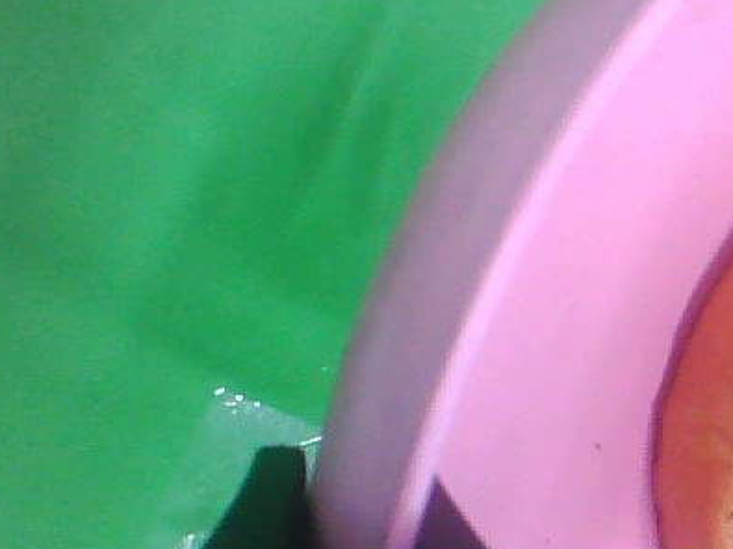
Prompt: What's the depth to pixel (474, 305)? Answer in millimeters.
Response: ~90 millimeters.

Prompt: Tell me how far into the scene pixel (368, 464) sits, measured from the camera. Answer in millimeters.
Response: ~93 millimeters.

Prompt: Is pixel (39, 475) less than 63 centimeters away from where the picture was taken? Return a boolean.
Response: True

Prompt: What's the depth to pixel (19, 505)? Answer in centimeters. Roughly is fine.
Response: ~26 centimeters.

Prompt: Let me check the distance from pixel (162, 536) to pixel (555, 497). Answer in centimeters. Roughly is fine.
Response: ~18 centimeters.

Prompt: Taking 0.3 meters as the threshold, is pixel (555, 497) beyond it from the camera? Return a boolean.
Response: False

